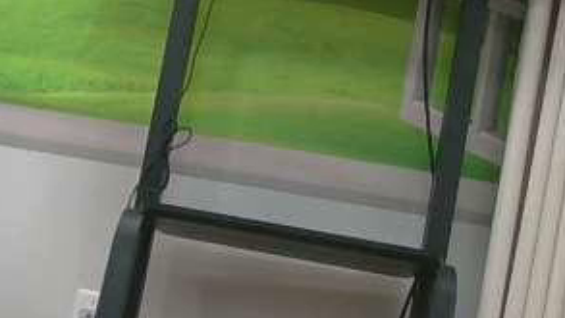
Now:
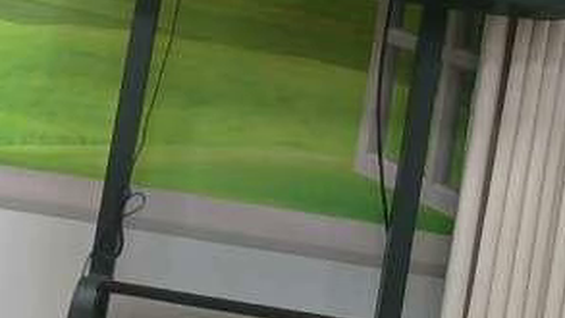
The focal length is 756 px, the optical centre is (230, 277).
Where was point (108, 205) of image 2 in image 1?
[155, 139]
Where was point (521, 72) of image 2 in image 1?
out of view
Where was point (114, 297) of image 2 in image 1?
[158, 235]
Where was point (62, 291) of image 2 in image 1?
[107, 231]
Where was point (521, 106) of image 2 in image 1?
out of view
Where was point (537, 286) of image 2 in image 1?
out of view
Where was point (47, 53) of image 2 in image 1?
[97, 2]
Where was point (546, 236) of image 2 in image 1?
out of view
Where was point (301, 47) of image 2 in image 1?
out of view
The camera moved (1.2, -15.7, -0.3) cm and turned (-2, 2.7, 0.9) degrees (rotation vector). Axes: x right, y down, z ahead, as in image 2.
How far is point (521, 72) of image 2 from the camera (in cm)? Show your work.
Match in image 1: out of view, so can't triangulate
Estimated depth ≈ 130.6 cm
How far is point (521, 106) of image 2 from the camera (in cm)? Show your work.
Match in image 1: out of view, so can't triangulate
Estimated depth ≈ 130.4 cm
